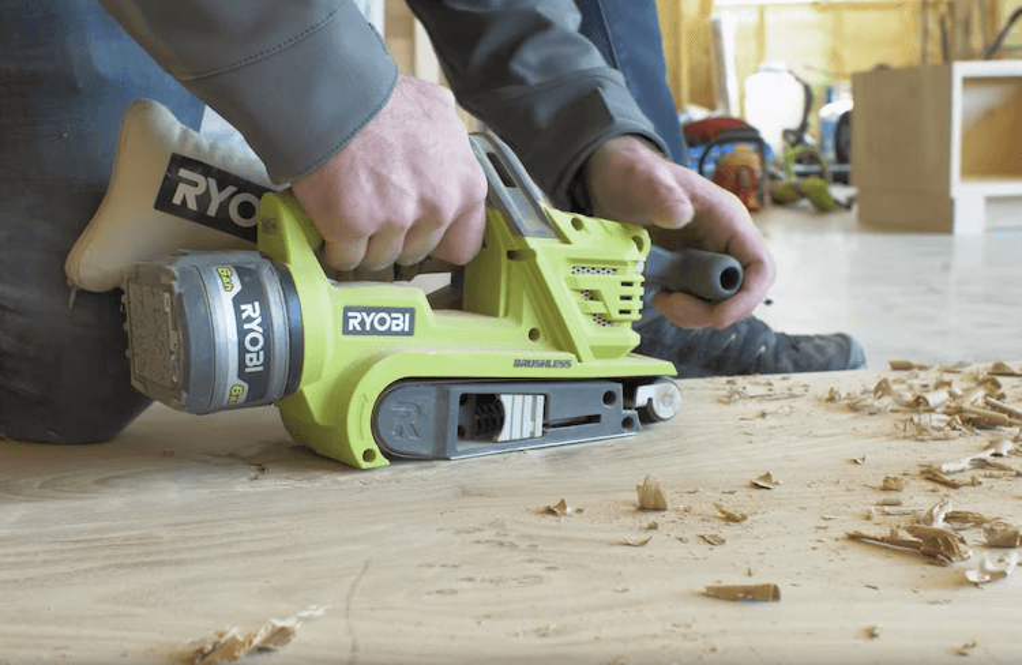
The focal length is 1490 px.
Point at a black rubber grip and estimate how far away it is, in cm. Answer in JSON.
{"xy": [694, 273], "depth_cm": 103.6}
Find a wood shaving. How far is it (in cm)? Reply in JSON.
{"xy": [923, 541], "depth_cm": 78.0}
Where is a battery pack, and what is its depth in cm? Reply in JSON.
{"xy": [214, 331], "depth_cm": 84.9}
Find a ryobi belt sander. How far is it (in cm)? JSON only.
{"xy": [410, 341], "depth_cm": 92.7}
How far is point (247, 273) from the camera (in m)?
0.866
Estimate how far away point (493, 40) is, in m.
1.128
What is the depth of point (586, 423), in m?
1.006
